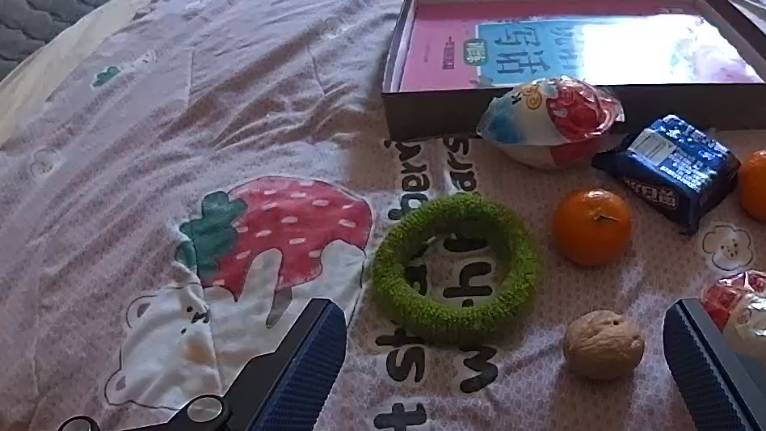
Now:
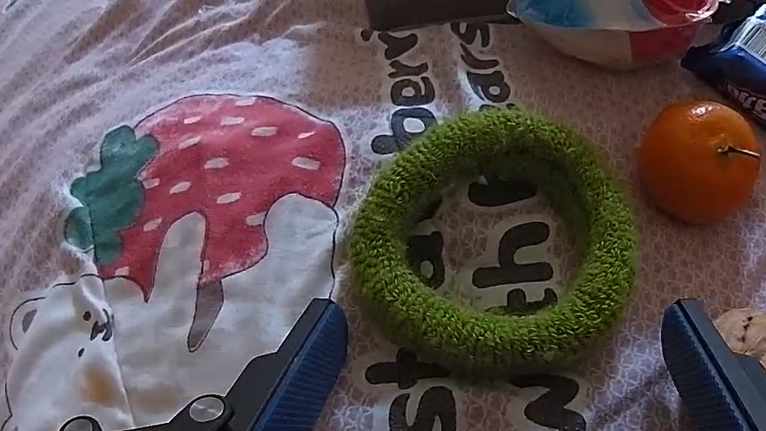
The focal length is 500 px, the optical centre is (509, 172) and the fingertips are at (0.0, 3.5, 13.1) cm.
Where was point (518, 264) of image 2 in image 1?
[471, 286]
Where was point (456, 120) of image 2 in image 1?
[437, 200]
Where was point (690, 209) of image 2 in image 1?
[578, 255]
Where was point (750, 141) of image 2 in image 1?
[622, 212]
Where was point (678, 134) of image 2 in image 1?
[570, 209]
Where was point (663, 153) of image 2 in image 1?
[562, 221]
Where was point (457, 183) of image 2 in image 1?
[437, 237]
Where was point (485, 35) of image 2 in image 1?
[465, 146]
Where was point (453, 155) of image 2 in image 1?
[432, 219]
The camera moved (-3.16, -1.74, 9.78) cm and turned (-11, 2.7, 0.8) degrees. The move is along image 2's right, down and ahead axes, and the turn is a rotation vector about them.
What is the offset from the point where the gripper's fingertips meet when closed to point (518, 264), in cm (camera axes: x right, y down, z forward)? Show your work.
Same point in image 1: (471, 286)
Lens distortion: small
Corrected for the turn = (471, 286) rotated by (11, -2.7, -0.8) degrees = (449, 189)
Shift in y = 189 - 264 = -75 px
Pixels from centre = 189 - 172 = 17 px
Depth = (focal length * move down - pixels from centre * move ahead) / shift = (500 * (-1.74) - 17 * 9.78) / (-75) = (-870 - 166.26) / (-75) = -1036.26 / (-75) = 13.8 cm
Right of the camera = (x - centre x) * depth / focal length = (518 - 509) * 13.8 / 500 = 0.2 cm
Down from the camera = (y - centre y) * depth / focal length = (264 - 172) * 13.8 / 500 = 2.5 cm
From the fingertips = (right, down, depth) - fingertips = (0.2, 2.5, 13.8) - (0.0, 3.5, 13.1) = (0.2, -1.0, 0.7) cm
Would the fingertips close on that exact spot? maybe
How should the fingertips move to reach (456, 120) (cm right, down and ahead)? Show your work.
Same point in image 1: (437, 200)
Lens distortion: small
Corrected for the turn = (437, 200) rotated by (11, -2.7, -0.8) degrees = (412, 105)
Shift in x = 412 - 456 = -44 px
Pixels from centre = 412 - 509 = -97 px
Depth = (focal length * move right - pixels from centre * move ahead) / shift = (500 * (-3.16) - (-97) * 9.78) / (-44) = (-1580 - (-948.66)) / (-44) = -631.34 / (-44) = 14.3 cm
Right of the camera = (x - centre x) * depth / focal length = (456 - 509) * 14.3 / 500 = -1.5 cm
Down from the camera = (y - centre y) * depth / focal length = (120 - 172) * 14.3 / 500 = -1.5 cm
From the fingertips = (right, down, depth) - fingertips = (-1.5, -1.5, 14.3) - (0.0, 3.5, 13.1) = (-1.5, -5.0, 1.2) cm
Would the fingertips close on that exact spot? no
